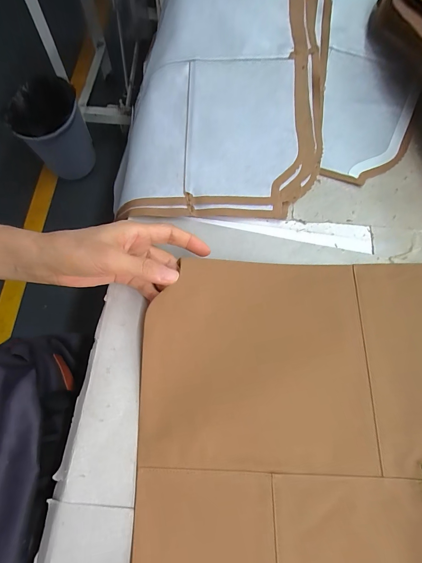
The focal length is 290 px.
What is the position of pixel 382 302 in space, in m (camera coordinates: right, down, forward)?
(0.173, 0.026, 0.317)

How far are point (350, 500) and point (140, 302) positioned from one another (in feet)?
0.865

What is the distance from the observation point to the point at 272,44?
1.401 ft

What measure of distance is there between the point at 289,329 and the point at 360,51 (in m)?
0.416

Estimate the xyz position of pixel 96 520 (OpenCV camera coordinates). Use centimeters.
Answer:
(-10.0, 21.0, 21.4)

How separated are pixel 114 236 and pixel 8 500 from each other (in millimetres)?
284

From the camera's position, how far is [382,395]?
280 mm

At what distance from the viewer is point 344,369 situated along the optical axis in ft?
0.948

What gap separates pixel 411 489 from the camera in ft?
0.807

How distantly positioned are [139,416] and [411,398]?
256 mm

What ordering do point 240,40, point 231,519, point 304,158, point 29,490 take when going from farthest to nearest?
point 240,40 > point 304,158 > point 29,490 > point 231,519

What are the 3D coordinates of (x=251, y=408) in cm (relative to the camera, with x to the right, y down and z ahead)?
(3.7, 12.5, 26.8)

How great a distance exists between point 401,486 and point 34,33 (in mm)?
1454

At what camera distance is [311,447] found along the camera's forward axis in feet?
0.843

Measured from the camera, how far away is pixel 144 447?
0.793 feet

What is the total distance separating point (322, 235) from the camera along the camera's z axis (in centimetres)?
34.6

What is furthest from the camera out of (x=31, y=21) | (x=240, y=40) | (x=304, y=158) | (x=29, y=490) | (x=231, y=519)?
(x=31, y=21)

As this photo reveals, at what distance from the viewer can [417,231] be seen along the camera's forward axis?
14.11 inches

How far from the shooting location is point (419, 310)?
12.37 inches

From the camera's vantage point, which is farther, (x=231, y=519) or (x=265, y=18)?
(x=265, y=18)

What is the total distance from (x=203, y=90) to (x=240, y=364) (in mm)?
343

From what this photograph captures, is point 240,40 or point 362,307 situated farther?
point 240,40

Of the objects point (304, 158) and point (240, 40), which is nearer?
point (304, 158)
